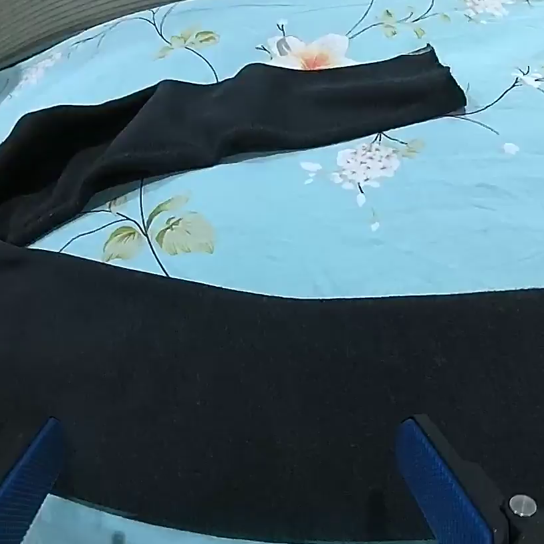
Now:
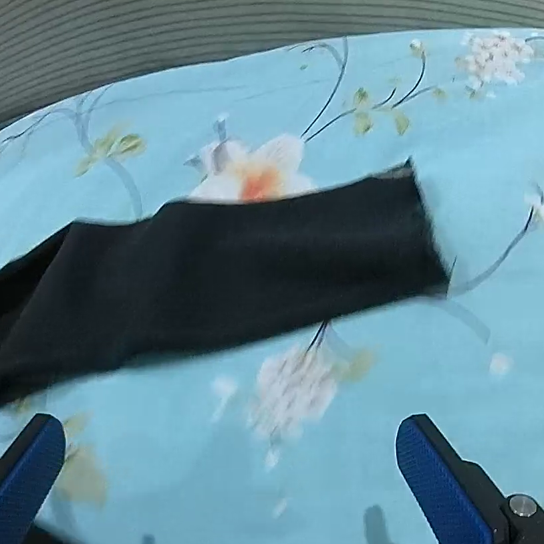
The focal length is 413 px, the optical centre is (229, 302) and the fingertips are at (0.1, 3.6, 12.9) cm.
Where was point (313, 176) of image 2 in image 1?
[355, 58]
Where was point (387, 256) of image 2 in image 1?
[425, 89]
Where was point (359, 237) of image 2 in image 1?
[401, 80]
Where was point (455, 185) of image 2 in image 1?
[461, 65]
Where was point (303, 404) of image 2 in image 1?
[377, 169]
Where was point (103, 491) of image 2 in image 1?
[210, 241]
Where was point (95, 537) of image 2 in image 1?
[203, 279]
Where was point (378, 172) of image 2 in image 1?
[407, 53]
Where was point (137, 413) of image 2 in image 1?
[237, 186]
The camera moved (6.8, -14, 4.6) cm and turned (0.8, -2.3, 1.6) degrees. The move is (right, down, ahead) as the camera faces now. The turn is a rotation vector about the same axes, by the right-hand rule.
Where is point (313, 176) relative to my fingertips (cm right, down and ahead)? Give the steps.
Match in image 1: (355, 58)
Lens distortion: too large to triangulate
Depth by eye: about 27.7 cm
Right of the camera: about 5.9 cm
Down from the camera: about -8.9 cm
From the fingertips = (right, down, depth) - fingertips = (5.9, -8.9, 27.7) - (0.1, 3.6, 12.9) = (5.8, -12.5, 14.8) cm
Between the fingers? no
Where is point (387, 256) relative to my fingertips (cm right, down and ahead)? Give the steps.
Match in image 1: (425, 89)
Lens distortion: too large to triangulate
Depth by eye: about 20.7 cm
Right of the camera: about 8.4 cm
Down from the camera: about -2.4 cm
From the fingertips = (right, down, depth) - fingertips = (8.4, -2.4, 20.7) - (0.1, 3.6, 12.9) = (8.3, -6.0, 7.8) cm
Between the fingers? no
